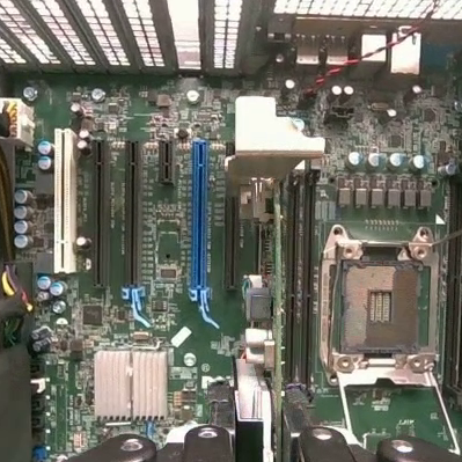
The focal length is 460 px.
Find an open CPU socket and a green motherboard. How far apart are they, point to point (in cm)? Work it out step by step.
Open CPU socket: at (378, 302), depth ≈ 29.0 cm
Green motherboard: at (161, 262), depth ≈ 28.6 cm
Difference in the image plane ≈ 14.0 cm
Depth difference = 29.0 − 28.6 = 0.4 cm
Straight-line distance = √(difference in the image plane² + depth difference²) = √(14.0² + 0.4²) = 14.0 cm
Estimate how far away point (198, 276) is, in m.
0.281
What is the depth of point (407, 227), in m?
0.290
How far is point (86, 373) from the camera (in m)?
0.287
